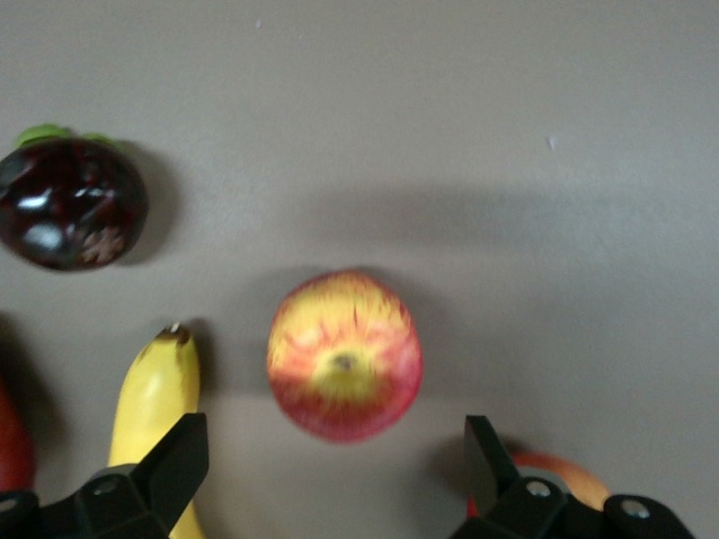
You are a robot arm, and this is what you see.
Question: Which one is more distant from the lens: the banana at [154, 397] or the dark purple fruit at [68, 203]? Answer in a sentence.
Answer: Comparing the banana at [154, 397] with the dark purple fruit at [68, 203], the object at greater depth is the banana.

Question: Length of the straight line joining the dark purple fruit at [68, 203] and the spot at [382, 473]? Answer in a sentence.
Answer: The estimated distance from the spot at [382, 473] to the dark purple fruit at [68, 203] is 21.0 centimetres.

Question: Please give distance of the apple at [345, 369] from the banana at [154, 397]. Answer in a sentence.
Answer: A straight line from the apple at [345, 369] to the banana at [154, 397] would be 9.6 centimetres long.

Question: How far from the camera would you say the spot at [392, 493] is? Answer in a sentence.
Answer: The picture puts the spot at [392, 493] at a depth of 25.4 centimetres.

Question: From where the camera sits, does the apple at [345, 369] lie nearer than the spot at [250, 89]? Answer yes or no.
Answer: yes

